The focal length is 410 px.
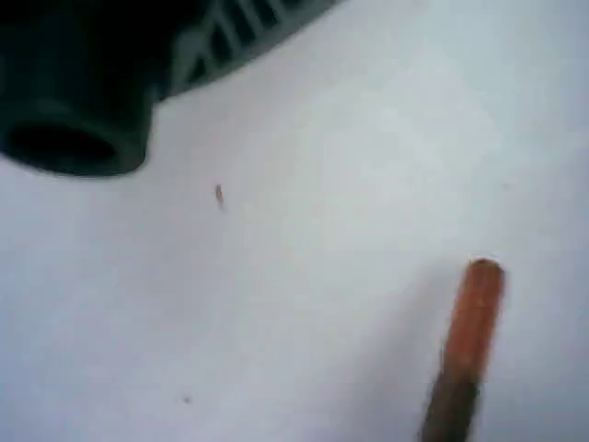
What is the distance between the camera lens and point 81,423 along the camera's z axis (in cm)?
18.2

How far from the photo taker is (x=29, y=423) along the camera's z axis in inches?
7.07

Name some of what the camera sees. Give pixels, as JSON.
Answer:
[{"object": "dark sleeve", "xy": [74, 129]}]

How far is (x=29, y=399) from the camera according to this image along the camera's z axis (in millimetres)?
184
